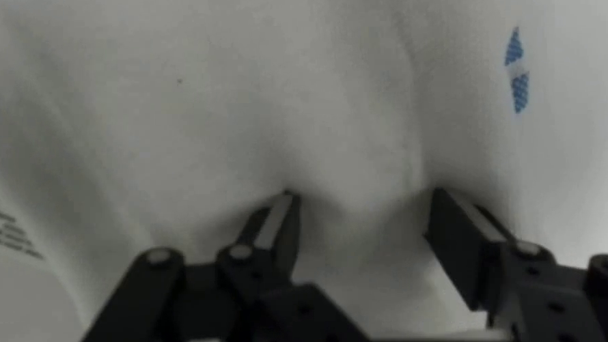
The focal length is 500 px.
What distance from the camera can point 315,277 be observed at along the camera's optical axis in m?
0.17

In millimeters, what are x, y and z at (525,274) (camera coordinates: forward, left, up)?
(124, -53, -25)

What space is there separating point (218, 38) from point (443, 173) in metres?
0.08

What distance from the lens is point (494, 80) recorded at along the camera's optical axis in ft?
0.48

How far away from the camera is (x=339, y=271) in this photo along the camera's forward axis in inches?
6.70

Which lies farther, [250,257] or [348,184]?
[348,184]

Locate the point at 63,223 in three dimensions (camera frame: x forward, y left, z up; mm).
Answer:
(150, 74, -16)

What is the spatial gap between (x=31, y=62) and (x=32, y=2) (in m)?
0.02

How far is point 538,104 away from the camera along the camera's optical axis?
0.17 m

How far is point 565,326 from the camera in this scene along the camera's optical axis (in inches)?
3.78

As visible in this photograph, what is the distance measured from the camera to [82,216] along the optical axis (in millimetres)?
152

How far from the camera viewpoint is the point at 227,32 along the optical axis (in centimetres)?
13.7

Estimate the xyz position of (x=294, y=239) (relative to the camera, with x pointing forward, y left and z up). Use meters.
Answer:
(0.153, 0.003, -0.021)

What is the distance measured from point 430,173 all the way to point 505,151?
2.3cm

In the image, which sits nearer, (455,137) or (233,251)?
(233,251)

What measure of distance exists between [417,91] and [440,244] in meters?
0.05

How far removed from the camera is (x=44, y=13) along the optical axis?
128 millimetres

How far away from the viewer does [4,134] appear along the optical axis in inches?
5.41

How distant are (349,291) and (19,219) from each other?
10.8cm

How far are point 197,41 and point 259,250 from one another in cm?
6.0
